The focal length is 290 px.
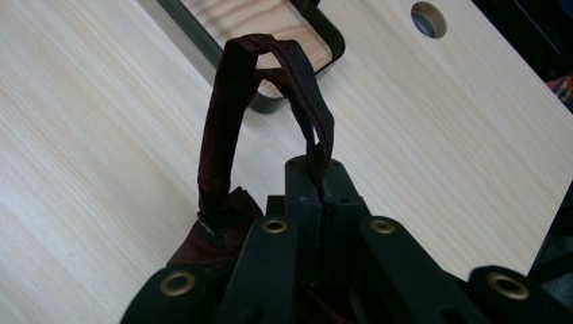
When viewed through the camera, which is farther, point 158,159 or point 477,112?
point 477,112

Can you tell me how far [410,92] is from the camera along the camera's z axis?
30.0 centimetres

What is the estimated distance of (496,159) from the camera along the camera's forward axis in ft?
1.025

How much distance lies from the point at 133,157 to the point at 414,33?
0.310 meters

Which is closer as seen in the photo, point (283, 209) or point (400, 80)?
point (283, 209)

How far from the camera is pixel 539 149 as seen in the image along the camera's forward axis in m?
0.337

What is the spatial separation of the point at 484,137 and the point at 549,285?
3.561 feet

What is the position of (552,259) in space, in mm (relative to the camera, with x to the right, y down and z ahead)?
(953, 352, 1046)

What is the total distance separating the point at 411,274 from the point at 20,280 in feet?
0.723

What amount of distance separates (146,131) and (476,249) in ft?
1.009

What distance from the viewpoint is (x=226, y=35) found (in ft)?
0.797

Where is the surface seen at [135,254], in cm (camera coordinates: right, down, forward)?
(-9.9, 6.2, 19.3)

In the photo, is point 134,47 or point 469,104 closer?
point 134,47

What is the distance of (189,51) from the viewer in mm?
240

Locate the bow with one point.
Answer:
(215,238)

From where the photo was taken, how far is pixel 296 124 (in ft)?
0.826

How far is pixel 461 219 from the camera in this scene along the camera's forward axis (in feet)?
0.917

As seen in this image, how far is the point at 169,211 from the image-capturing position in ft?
0.675
